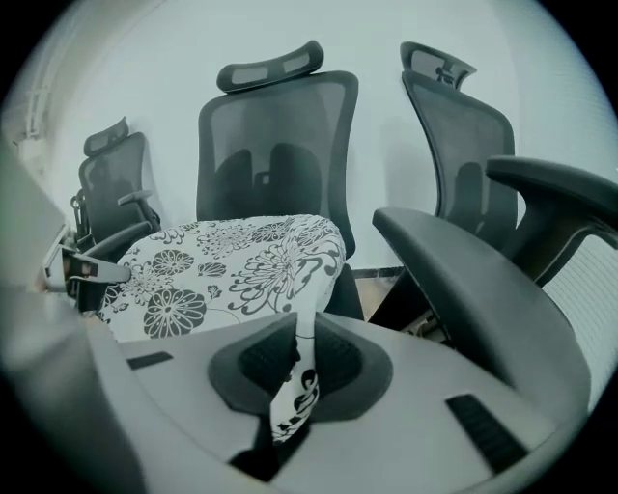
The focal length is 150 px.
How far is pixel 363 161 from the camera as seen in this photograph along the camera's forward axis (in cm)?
55.1

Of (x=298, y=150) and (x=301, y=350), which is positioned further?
(x=298, y=150)

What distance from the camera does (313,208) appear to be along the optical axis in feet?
1.138

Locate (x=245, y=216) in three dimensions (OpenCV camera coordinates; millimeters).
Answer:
(-172, -77, 381)

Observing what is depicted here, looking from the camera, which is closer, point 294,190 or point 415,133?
point 294,190

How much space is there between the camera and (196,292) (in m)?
0.162

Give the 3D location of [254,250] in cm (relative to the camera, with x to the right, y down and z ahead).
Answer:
(-8.9, 1.0, 23.3)

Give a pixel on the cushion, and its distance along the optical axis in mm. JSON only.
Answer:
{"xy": [222, 260], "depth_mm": 222}

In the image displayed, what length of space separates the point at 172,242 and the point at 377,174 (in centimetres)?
74.6

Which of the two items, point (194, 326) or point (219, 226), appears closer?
point (194, 326)

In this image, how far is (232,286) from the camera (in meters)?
0.169

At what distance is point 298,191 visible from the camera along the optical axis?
33.3 centimetres

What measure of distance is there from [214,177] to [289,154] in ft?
0.699

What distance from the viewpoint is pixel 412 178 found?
0.563 metres

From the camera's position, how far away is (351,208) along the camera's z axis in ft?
2.175

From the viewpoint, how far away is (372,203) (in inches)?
25.27

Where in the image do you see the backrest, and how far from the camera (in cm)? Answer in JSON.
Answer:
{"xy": [275, 145], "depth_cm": 29.4}

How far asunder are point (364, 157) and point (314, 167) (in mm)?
381

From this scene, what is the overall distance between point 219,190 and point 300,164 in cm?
23.3
